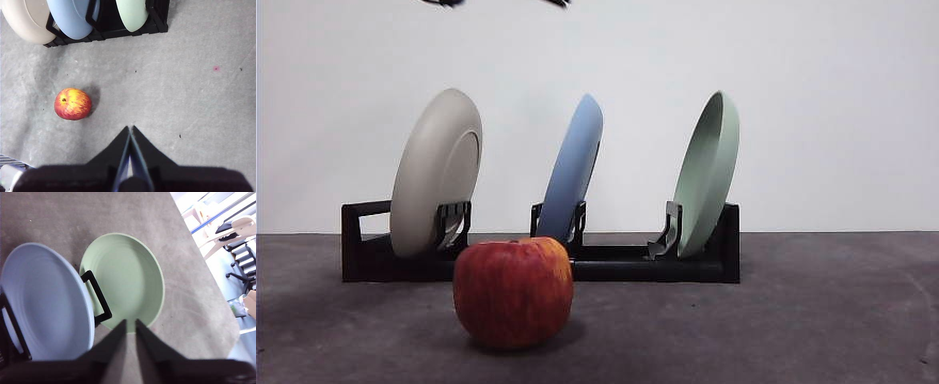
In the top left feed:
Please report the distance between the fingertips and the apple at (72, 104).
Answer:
My estimate: 276 millimeters.
